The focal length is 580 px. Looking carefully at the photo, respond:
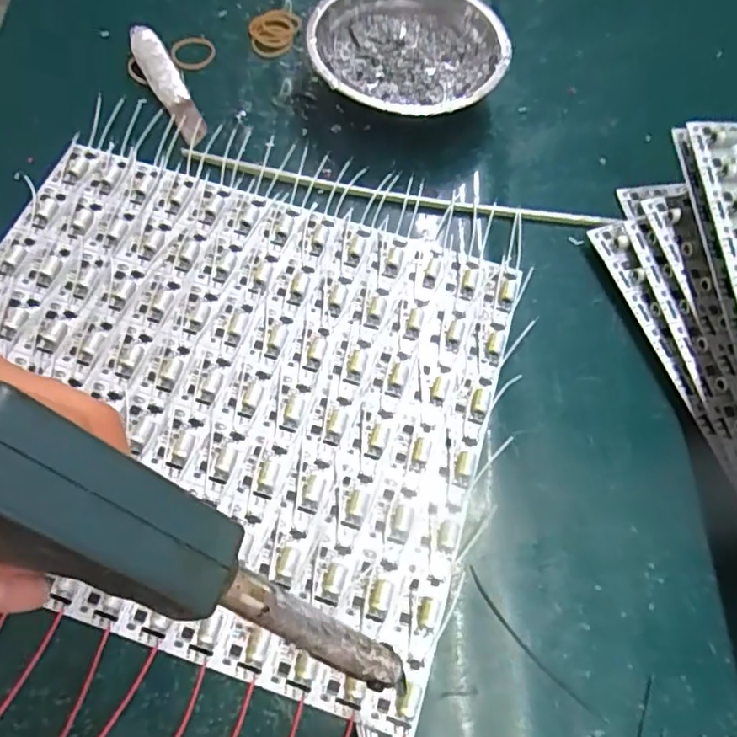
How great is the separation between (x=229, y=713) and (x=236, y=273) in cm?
21.4

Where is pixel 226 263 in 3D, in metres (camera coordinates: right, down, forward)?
(-0.081, -0.060, 0.326)

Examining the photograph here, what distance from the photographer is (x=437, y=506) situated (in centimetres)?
28.5

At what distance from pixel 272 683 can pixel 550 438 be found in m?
0.175

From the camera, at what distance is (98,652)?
251 millimetres

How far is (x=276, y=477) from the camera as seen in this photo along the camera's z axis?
0.282 m

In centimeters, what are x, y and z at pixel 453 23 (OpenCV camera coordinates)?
(5.9, -24.0, 39.8)

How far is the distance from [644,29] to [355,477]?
39.3 centimetres

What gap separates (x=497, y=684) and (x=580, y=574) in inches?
2.47

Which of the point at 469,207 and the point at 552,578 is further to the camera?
the point at 469,207

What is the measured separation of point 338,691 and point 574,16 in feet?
1.562

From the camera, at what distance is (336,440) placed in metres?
0.292

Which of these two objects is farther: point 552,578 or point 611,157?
point 611,157

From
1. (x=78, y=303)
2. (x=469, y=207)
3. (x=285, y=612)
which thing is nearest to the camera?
(x=285, y=612)

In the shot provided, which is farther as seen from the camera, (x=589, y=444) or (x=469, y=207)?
(x=469, y=207)

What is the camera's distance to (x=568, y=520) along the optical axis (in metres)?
0.289

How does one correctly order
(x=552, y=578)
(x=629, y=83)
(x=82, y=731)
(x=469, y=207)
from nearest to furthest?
(x=82, y=731)
(x=552, y=578)
(x=469, y=207)
(x=629, y=83)

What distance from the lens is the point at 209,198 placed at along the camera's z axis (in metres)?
0.345

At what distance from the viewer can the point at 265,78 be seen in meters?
0.396

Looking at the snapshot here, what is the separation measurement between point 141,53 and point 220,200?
0.430 ft

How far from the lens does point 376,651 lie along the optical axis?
0.666ft

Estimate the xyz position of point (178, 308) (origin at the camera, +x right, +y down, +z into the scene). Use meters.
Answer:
(-0.104, -0.033, 0.313)

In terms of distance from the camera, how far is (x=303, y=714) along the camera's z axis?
0.815ft
